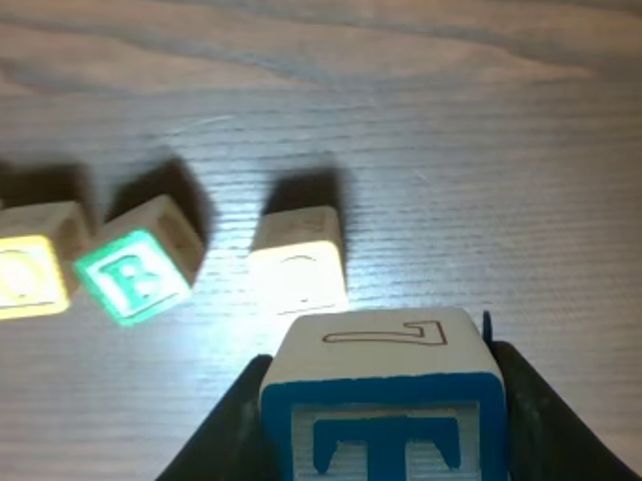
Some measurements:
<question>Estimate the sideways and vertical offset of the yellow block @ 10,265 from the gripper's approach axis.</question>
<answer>12.0 cm left, 3.9 cm down</answer>
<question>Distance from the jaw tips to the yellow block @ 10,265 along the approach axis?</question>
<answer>about 9.8 cm</answer>
